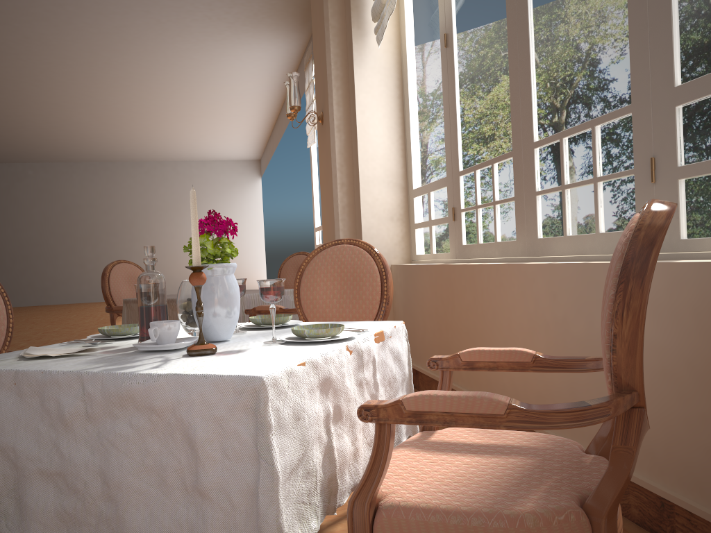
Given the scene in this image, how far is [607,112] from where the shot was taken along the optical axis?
2.16m

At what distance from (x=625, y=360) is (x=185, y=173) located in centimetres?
1825

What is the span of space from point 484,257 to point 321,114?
2.12 metres

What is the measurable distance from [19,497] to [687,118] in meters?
1.93

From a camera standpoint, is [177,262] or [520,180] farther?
[177,262]

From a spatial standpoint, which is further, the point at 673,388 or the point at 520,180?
the point at 520,180

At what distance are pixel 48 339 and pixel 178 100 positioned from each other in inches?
212

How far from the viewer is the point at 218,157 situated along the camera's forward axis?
17771 millimetres

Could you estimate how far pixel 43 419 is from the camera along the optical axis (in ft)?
3.66

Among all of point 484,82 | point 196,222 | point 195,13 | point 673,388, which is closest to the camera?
point 196,222

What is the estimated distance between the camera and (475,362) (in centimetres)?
145

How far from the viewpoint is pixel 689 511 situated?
1.66m

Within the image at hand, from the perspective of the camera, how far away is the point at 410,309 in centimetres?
397

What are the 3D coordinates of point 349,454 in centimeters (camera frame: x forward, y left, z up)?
(124, 1, -36)

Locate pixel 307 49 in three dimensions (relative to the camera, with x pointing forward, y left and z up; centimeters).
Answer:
(897, 70, 327)

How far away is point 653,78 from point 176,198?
17.4 m

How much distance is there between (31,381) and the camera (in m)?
1.12

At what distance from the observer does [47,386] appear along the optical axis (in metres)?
1.10

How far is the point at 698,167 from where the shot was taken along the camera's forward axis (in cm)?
175

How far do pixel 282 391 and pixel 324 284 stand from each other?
130 centimetres

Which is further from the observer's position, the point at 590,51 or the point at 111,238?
the point at 111,238

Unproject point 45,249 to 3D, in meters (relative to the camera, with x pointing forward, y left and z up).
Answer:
(17.31, 8.72, 0.69)

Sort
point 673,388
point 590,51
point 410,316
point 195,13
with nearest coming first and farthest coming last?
point 673,388 → point 590,51 → point 410,316 → point 195,13
